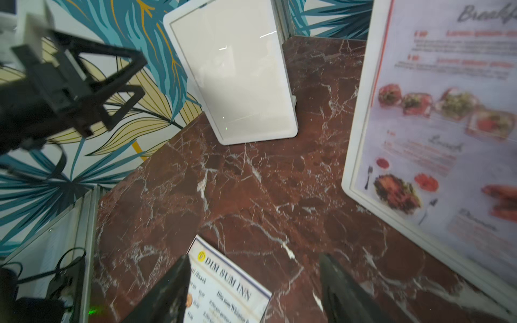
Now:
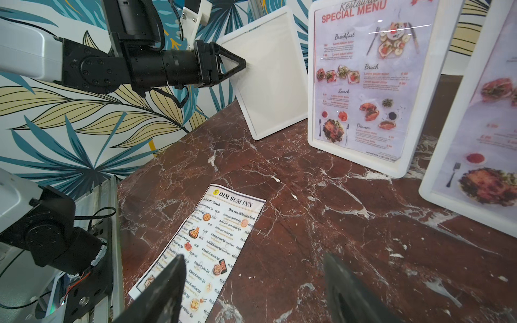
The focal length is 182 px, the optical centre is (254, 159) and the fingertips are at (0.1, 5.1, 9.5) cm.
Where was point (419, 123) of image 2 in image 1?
out of view
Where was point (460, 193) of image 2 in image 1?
out of view
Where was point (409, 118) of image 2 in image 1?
out of view
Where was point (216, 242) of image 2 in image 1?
out of view
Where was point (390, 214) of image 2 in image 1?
out of view
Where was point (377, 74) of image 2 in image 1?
out of view
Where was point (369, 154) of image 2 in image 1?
[473, 262]
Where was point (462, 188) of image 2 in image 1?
out of view
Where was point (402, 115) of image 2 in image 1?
out of view
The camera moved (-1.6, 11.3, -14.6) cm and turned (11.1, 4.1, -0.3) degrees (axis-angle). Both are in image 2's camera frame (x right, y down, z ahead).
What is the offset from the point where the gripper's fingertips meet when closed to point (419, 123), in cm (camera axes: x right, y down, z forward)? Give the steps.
Match in image 1: out of view, so can't triangulate
Estimated depth ≈ 21.9 cm
Right of the camera ≈ 20.0 cm
Down from the camera ≈ -4.0 cm
Offset = (right, down, depth) − fingertips = (20.0, -4.0, 21.9) − (0.1, 5.1, 9.5) = (19.9, -9.1, 12.4) cm
Between the fingers? no
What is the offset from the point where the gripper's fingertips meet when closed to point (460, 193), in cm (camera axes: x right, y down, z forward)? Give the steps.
Match in image 1: out of view, so can't triangulate
Estimated depth ≈ 20.2 cm
Right of the camera ≈ 23.0 cm
Down from the camera ≈ 3.6 cm
Offset = (right, down, depth) − fingertips = (23.0, 3.6, 20.2) − (0.1, 5.1, 9.5) = (22.9, -1.5, 10.7) cm
Between the fingers? no
